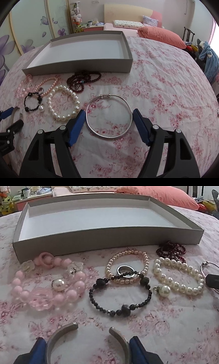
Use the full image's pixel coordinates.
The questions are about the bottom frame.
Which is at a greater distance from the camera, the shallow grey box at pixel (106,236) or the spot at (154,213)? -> The spot at (154,213) is further.
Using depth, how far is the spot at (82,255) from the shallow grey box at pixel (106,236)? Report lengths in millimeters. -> Around 41 mm.
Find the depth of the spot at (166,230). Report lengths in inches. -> Close to 9.0 in.
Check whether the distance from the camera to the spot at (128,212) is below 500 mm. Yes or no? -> yes
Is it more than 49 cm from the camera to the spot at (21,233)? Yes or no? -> no
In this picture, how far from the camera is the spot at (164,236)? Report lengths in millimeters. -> It's 236 mm away.
